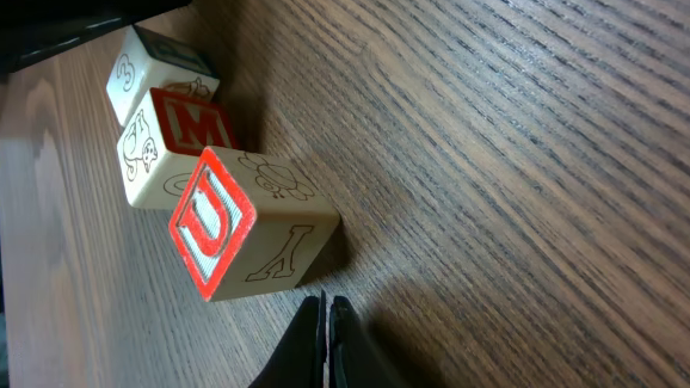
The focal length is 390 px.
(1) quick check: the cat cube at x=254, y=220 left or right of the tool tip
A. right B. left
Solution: B. left
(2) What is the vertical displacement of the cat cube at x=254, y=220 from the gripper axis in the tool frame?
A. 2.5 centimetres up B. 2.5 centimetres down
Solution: A. 2.5 centimetres up
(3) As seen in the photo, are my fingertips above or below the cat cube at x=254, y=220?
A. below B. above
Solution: A. below
